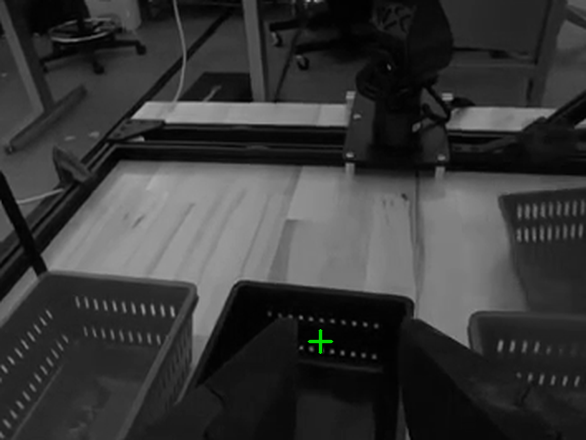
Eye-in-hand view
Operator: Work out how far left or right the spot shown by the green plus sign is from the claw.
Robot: left by 0.002 m
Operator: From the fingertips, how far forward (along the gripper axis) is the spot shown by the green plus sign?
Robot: 0.223 m
